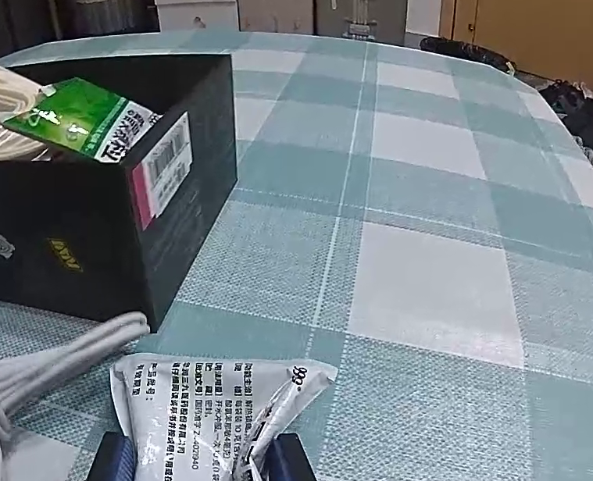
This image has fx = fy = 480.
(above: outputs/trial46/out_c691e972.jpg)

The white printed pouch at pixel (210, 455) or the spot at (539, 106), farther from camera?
The spot at (539, 106)
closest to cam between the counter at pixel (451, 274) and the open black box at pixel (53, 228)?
The open black box
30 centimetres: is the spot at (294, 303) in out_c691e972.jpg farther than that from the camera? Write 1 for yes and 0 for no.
0
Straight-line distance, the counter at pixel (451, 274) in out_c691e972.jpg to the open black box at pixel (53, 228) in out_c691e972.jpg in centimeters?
Approximately 16.9 centimetres
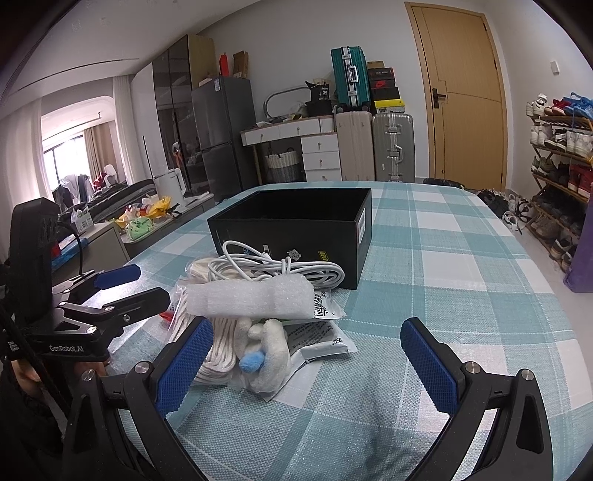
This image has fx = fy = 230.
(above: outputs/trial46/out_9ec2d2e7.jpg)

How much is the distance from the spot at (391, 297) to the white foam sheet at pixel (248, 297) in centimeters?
Approximately 13.9 centimetres
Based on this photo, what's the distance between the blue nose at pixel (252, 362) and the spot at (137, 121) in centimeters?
Approximately 398.4 centimetres
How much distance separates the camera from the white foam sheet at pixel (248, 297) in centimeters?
Approximately 13.4 centimetres
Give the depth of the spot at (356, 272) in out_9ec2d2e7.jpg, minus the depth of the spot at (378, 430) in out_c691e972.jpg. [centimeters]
6.6 centimetres
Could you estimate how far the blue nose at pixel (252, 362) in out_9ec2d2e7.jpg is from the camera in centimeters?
Approximately 11.1 centimetres
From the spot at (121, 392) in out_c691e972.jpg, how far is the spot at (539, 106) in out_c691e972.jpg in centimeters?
Approximately 46.7 centimetres
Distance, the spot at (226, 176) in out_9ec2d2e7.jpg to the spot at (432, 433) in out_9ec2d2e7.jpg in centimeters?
Approximately 261.1 centimetres
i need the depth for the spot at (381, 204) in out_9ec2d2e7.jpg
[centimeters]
Approximately 43.9 centimetres
